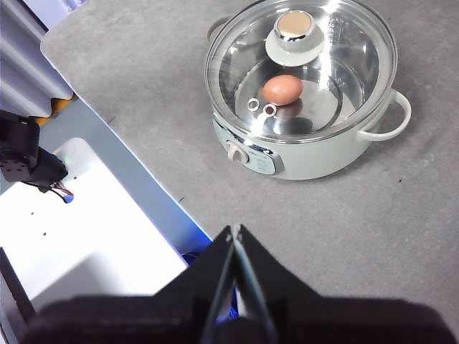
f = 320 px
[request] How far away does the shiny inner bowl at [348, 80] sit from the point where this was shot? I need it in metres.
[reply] 0.487
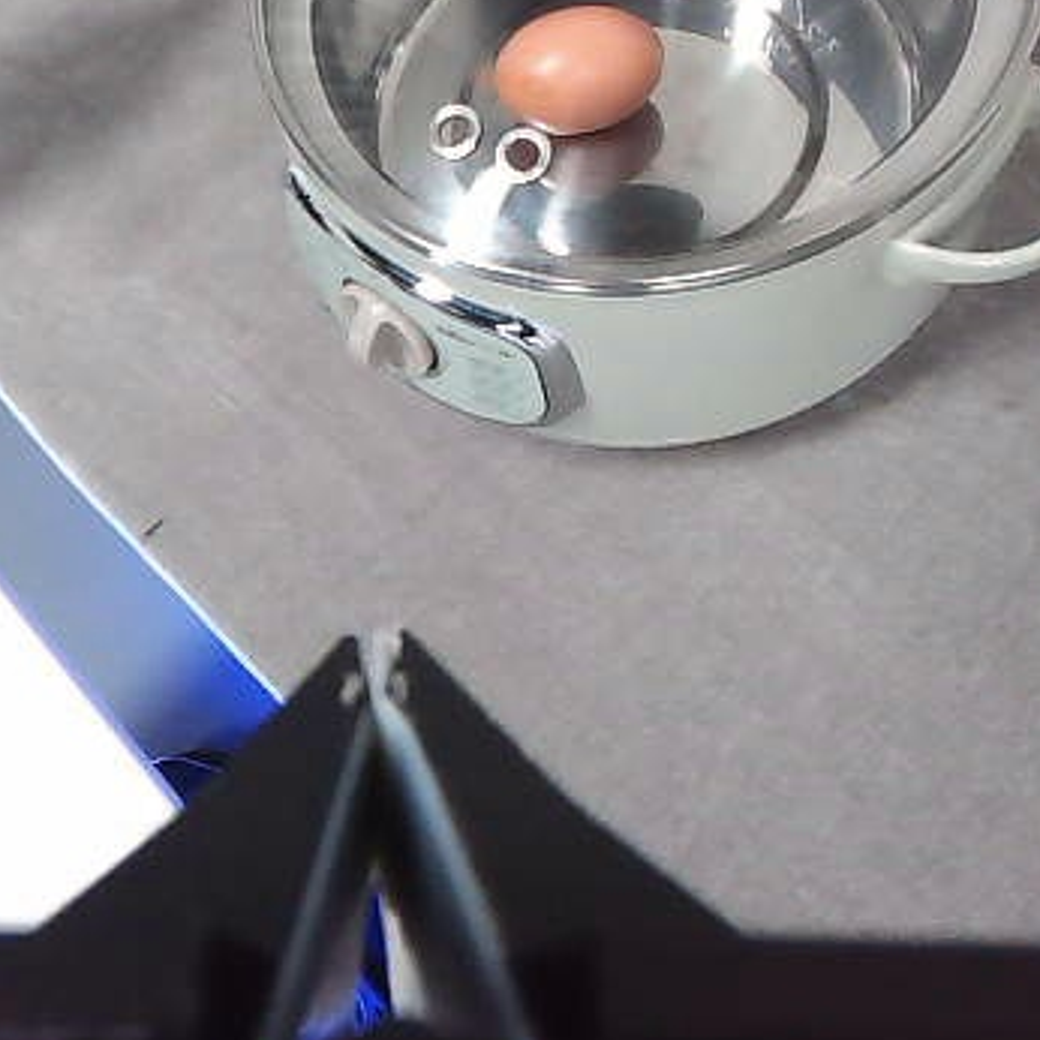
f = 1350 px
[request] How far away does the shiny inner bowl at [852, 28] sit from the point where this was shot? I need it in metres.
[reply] 0.487
